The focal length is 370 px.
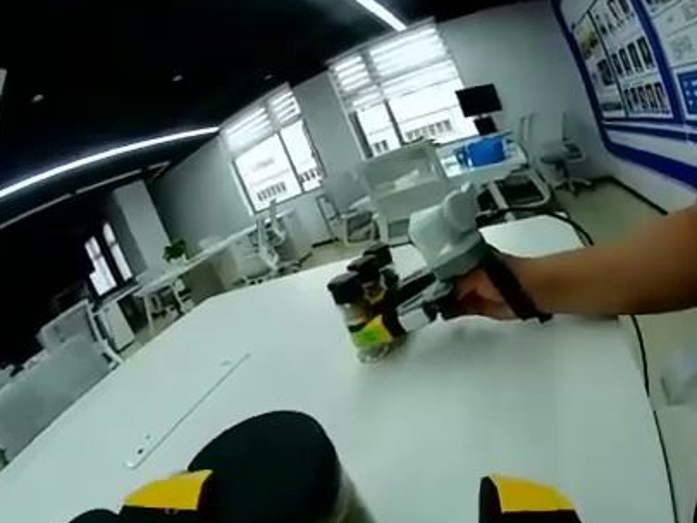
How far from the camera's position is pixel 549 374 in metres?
0.289

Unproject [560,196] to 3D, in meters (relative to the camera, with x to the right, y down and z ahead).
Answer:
(2.350, -0.799, 3.537)

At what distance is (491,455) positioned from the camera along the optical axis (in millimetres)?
234

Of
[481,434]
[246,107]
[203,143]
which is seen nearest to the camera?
[481,434]

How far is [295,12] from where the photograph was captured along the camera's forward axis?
290.5 centimetres

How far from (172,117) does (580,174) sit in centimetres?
508.2

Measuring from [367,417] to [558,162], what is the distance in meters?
4.345

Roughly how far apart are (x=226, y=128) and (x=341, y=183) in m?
3.610

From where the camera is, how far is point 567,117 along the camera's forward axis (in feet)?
11.598

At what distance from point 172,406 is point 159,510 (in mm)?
532

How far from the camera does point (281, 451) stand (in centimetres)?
14.8

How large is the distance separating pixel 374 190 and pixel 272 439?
1.933 metres

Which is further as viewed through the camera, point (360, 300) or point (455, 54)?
point (455, 54)

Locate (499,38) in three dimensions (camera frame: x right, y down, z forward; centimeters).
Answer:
(180.3, -276.7, 352.0)

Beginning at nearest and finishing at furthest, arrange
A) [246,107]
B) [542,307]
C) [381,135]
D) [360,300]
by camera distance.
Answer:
[542,307]
[360,300]
[381,135]
[246,107]

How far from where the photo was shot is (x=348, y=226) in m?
2.713

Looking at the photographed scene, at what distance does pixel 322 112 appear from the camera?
4.782m

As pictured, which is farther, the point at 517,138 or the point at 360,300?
the point at 517,138

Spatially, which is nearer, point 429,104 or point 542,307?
point 542,307

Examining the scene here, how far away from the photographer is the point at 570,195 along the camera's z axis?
3.478 m

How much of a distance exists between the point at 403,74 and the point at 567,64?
6.788ft

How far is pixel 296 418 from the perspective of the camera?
170 millimetres

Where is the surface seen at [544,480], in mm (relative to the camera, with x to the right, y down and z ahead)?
(138, 145, 189)
